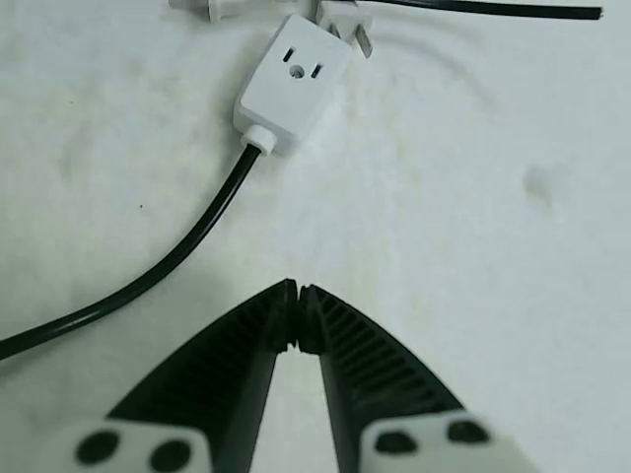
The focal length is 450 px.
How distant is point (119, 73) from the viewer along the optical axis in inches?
6.55

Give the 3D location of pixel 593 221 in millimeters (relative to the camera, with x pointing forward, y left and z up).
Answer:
(205, -129, 5)

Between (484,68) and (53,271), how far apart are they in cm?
20.0

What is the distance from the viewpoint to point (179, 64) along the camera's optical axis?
0.173 meters

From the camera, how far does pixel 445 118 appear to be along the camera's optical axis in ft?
0.653

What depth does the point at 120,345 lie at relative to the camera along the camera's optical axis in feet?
0.470

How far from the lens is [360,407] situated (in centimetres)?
8.4

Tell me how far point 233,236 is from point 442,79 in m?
0.121

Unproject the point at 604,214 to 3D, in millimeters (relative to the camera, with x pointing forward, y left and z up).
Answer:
(207, -136, 9)

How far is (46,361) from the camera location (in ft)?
0.450

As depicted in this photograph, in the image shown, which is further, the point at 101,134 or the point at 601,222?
the point at 601,222

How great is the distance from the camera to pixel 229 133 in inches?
6.73

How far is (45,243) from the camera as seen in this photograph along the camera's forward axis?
0.145m

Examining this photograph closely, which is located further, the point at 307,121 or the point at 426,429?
the point at 307,121

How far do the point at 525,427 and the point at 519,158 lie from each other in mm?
113

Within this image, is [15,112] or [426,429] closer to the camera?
[426,429]

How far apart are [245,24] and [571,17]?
5.38 inches

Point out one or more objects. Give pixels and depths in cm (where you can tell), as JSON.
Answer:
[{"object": "thick black cable", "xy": [188, 247]}, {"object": "loose plug", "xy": [345, 28], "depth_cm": 18.5}]
